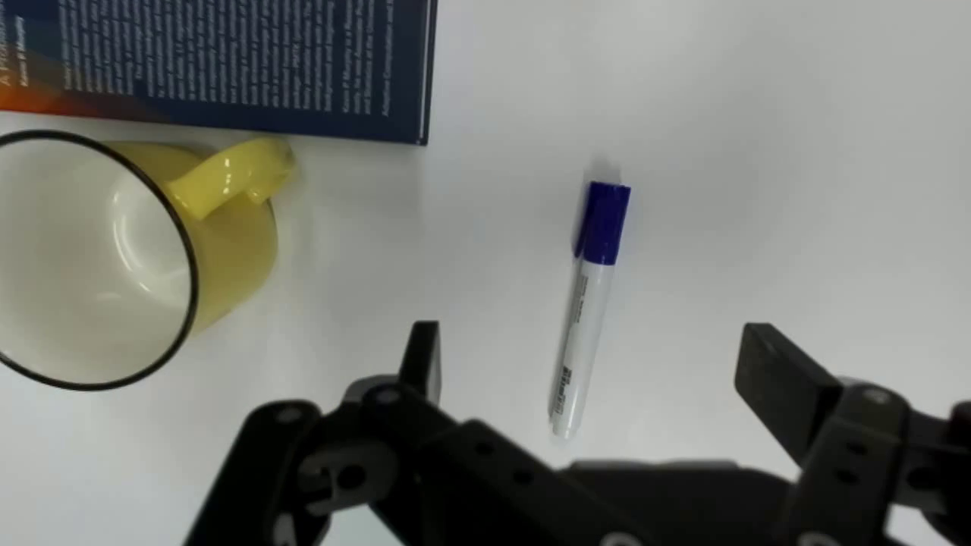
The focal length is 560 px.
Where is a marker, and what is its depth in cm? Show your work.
Location: (588, 318)
Edges: (558, 436), (612, 166)
Apparent span = sqrt((612 - 558)**2 + (436 - 166)**2) = 275 px
Physical span ~ 13.8 cm
Depth = focal length * physical span / apparent span = 560 * 13.8 / 275 = 28.1 cm
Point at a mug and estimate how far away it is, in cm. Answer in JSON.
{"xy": [236, 249], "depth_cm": 23.1}
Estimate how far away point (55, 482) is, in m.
0.324
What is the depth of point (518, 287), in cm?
28.0
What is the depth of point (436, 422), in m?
0.104
